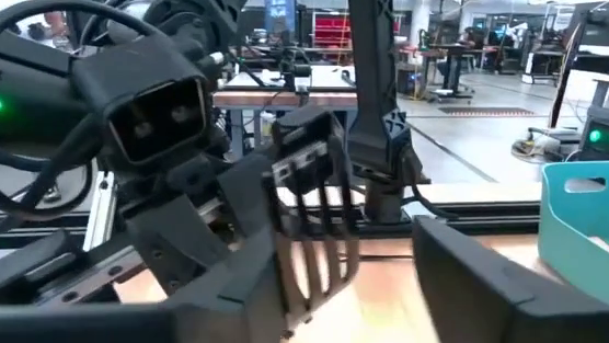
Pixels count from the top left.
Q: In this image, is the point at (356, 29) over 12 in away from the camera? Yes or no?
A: Yes
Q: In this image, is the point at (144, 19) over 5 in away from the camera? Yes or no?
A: Yes
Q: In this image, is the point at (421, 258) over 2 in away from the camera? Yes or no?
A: Yes
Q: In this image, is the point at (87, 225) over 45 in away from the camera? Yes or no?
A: No
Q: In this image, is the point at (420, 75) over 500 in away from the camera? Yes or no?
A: No
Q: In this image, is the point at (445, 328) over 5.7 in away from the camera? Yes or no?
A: No
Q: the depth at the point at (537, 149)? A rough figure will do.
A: 132 in
